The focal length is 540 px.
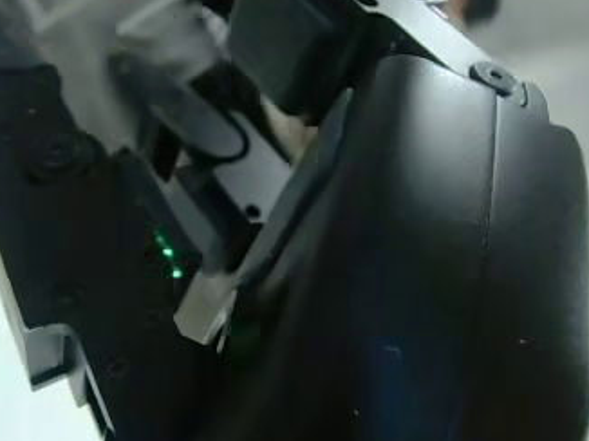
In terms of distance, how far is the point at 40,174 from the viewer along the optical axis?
0.240ft

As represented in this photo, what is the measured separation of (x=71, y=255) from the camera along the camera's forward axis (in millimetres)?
71

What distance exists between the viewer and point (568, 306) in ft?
0.22

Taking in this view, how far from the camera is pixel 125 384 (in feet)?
0.22

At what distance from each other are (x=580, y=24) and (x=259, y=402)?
3.68 m

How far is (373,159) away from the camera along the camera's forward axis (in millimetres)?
67

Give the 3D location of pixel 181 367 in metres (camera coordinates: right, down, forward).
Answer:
(-0.014, 0.019, 0.069)

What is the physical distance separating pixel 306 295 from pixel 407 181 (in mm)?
18

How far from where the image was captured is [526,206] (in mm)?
71

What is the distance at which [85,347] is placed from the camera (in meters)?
0.07

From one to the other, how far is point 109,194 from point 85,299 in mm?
16

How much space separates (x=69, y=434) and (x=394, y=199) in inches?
18.32

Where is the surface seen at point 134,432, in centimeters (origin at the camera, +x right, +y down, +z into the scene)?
(-1.9, 2.5, 6.5)

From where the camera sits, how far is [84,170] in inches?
2.98

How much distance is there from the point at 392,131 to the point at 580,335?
3.1 centimetres

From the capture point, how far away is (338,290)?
0.195 feet

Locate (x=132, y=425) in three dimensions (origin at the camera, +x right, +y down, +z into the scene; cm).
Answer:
(-1.9, 2.5, 6.5)

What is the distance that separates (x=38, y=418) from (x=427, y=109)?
1.446ft
